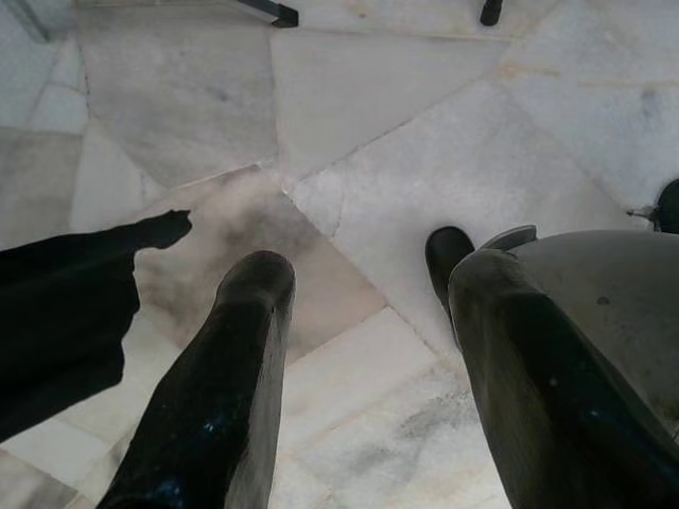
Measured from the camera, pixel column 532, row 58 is 0.546 m away.
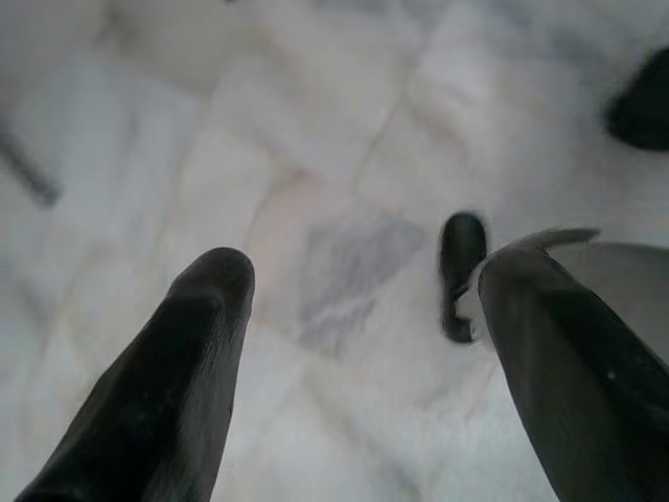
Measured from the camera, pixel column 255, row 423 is 0.625 m away.
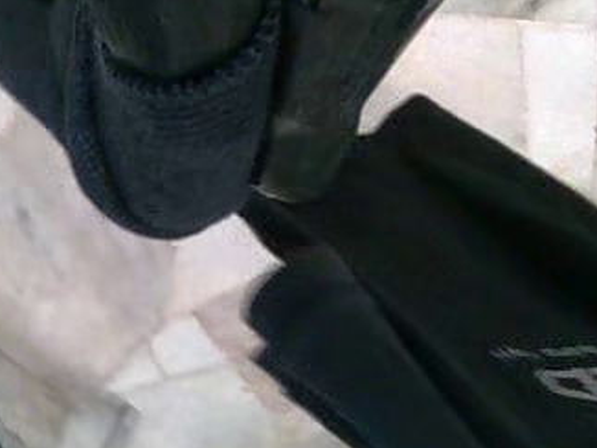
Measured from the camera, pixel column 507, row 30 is 0.858 m away.
